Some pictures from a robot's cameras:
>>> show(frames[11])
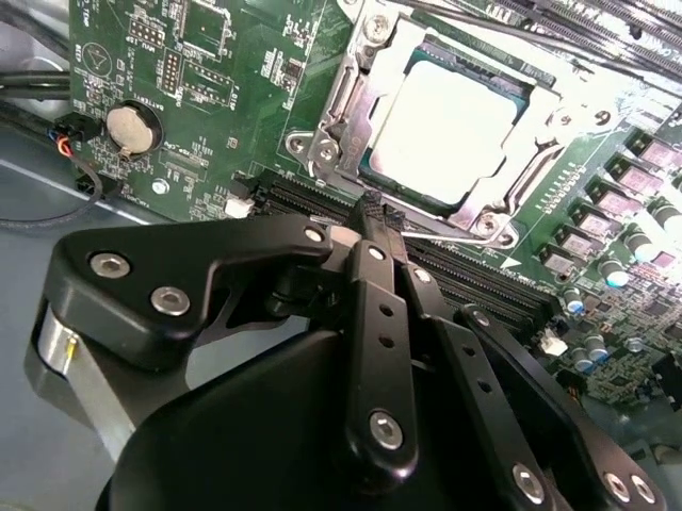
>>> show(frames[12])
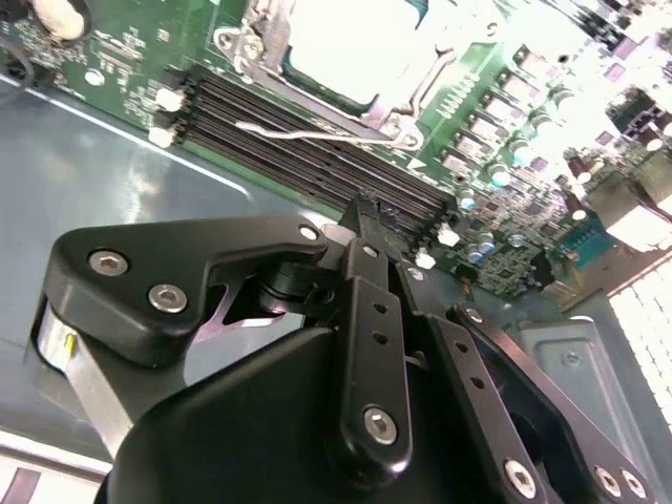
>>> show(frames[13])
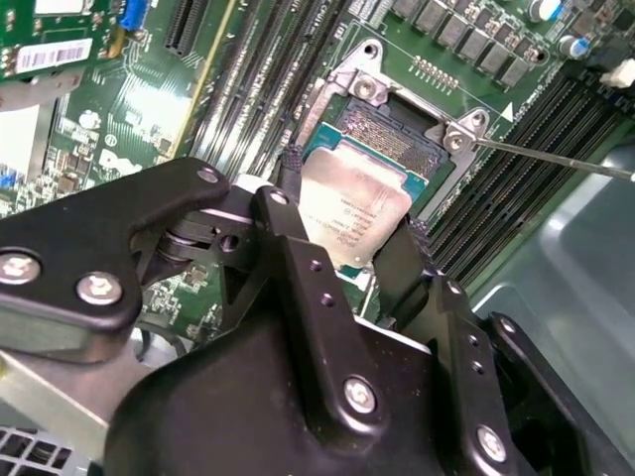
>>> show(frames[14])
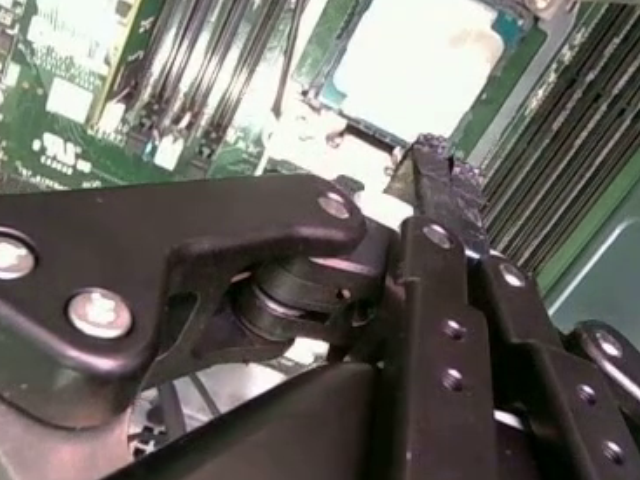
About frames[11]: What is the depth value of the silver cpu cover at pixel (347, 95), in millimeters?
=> 149
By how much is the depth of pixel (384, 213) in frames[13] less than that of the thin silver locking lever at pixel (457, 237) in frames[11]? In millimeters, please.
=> 28
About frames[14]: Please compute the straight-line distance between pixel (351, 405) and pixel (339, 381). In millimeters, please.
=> 4
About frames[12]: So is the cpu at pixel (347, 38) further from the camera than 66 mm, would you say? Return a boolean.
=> True
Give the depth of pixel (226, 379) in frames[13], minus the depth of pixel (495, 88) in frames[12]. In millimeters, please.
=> -115
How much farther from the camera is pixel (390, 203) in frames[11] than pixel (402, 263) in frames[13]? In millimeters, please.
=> 32
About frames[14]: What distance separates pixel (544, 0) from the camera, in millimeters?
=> 204
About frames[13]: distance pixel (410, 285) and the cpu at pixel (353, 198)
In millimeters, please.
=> 37
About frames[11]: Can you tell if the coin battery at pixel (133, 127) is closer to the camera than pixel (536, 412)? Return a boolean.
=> False
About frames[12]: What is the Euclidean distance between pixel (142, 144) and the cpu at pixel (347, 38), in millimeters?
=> 115
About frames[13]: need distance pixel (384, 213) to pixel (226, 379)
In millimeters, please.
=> 100
